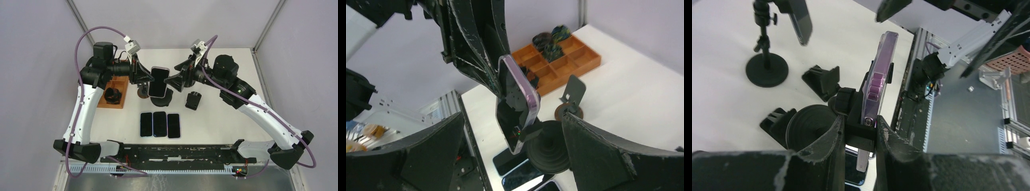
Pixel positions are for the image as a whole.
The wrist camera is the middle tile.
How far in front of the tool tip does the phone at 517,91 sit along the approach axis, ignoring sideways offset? 29 millimetres.
